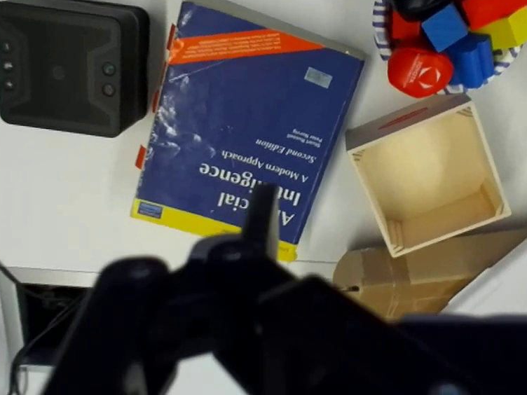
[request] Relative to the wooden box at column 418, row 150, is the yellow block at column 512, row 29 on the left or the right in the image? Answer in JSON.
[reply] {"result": "right"}
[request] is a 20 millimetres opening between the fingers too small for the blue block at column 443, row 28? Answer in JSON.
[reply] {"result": true}
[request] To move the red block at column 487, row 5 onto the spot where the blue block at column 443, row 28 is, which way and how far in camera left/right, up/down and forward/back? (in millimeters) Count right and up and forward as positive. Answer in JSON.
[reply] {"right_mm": -44, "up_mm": -25, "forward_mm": -18}
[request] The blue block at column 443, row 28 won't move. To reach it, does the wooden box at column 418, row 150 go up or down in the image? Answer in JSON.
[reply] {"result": "up"}
